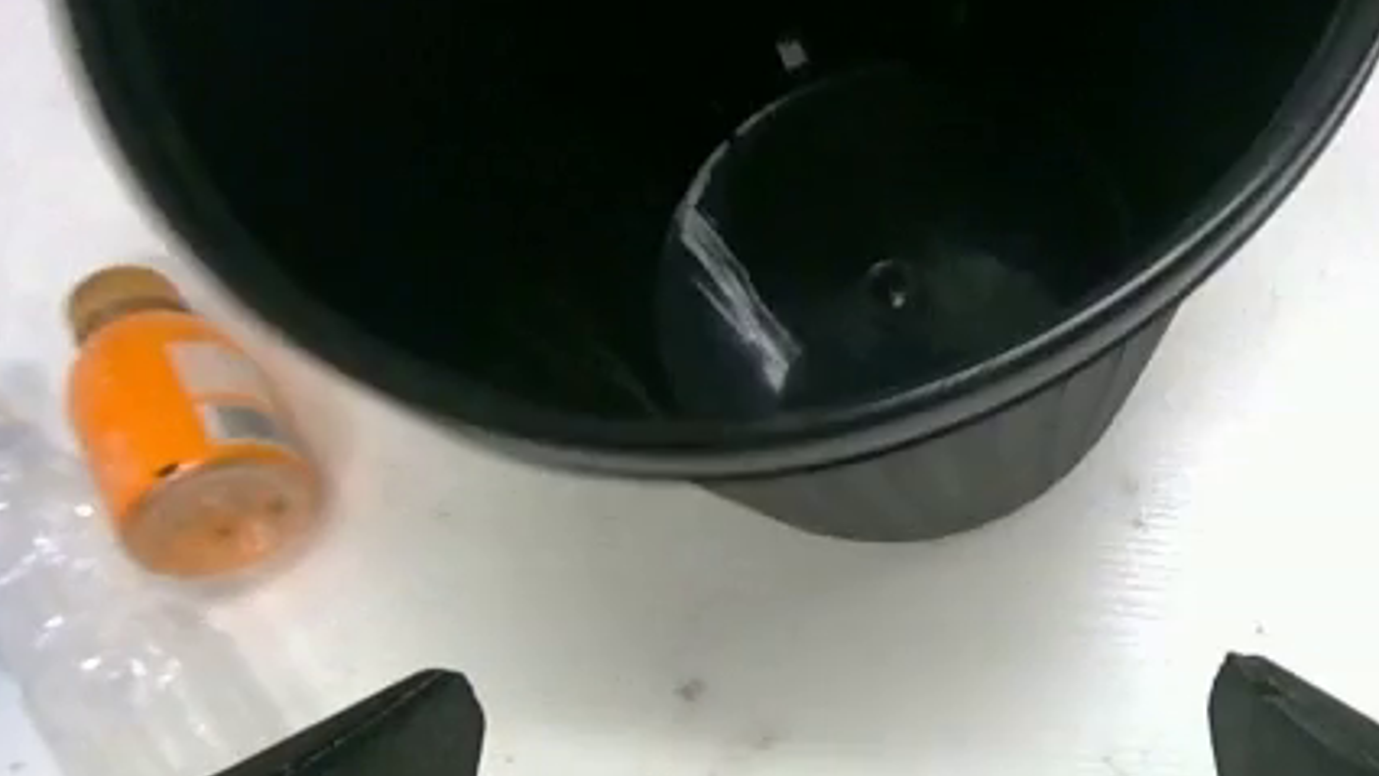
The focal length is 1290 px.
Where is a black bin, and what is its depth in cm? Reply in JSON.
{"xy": [767, 118], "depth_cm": 48.1}
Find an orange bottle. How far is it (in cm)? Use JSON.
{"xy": [189, 443], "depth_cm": 42.0}
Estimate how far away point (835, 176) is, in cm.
47.6
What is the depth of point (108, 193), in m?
0.516
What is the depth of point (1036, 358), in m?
0.184
